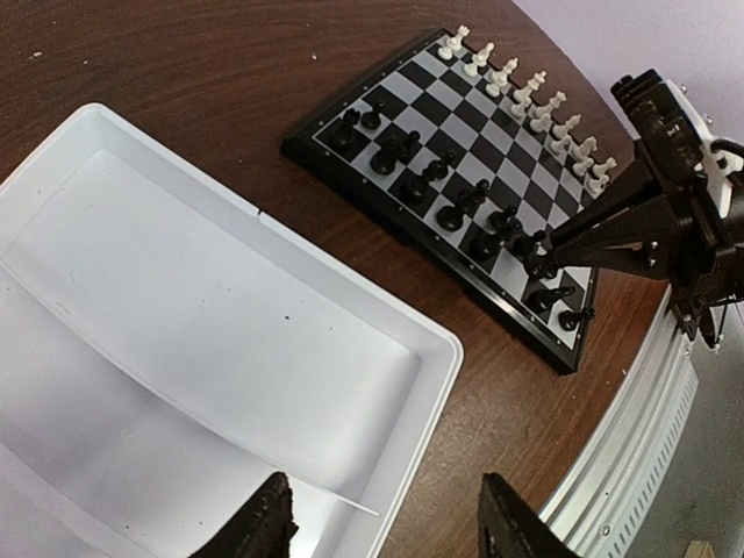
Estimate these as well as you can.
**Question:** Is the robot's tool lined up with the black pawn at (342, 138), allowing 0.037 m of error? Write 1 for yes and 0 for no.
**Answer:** 0

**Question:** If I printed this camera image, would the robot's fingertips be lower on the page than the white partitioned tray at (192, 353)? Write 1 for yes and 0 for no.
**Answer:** 1

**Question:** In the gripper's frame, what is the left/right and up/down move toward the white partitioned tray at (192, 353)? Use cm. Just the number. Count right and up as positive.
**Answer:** (-10.3, -2.3)

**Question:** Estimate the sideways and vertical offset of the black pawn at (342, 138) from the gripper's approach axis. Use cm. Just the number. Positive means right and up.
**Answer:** (-3.1, 7.7)

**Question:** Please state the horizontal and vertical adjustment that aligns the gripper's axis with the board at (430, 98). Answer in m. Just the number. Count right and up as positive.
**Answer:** (0.039, 0.111)

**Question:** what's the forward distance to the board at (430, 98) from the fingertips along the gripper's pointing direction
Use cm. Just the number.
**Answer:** 29.9

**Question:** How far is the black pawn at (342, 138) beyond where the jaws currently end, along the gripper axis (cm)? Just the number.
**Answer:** 21.0

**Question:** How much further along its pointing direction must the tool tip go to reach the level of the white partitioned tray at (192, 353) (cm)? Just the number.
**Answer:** 9.6

